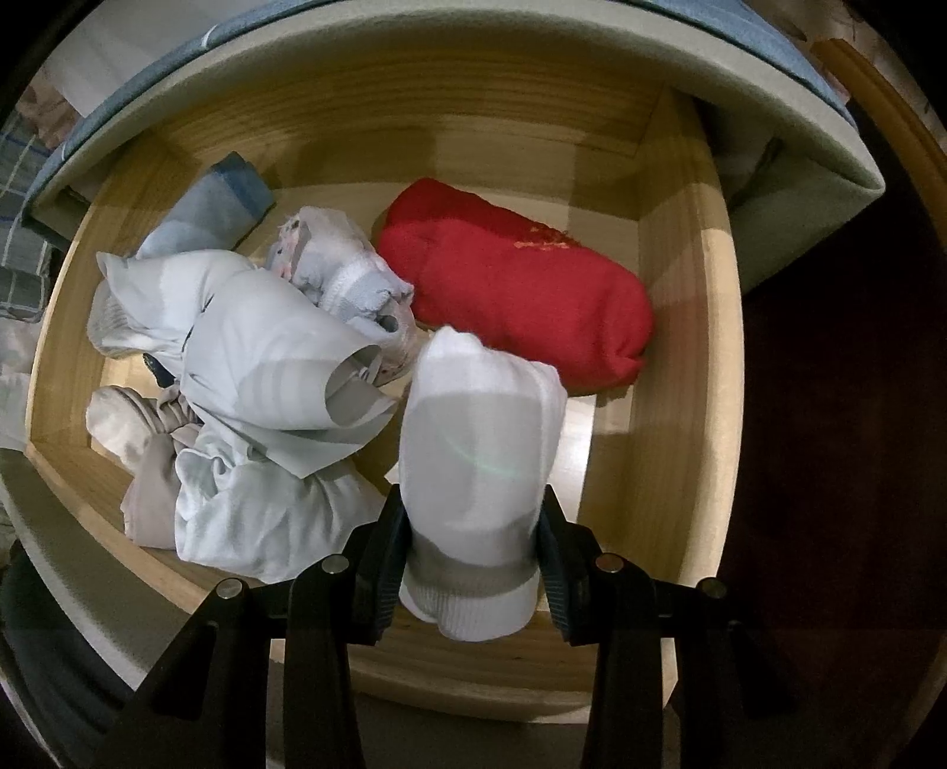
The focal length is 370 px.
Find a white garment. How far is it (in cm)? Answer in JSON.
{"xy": [481, 425], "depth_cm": 9.2}
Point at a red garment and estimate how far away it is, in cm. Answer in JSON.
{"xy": [491, 273], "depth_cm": 13.2}
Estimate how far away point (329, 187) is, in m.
0.189
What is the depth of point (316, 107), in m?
0.177
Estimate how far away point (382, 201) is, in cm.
18.6
